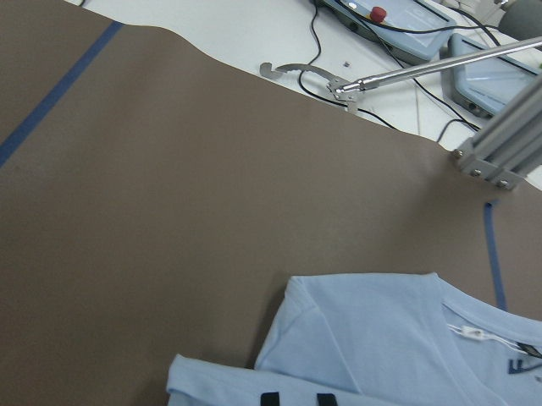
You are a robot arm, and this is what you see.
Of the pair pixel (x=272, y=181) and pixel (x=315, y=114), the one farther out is pixel (x=315, y=114).
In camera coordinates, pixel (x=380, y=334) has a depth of three hundred ten millimetres.
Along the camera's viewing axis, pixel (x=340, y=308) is three hundred eight millimetres out.
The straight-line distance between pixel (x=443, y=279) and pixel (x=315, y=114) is two hundred seven millimetres.
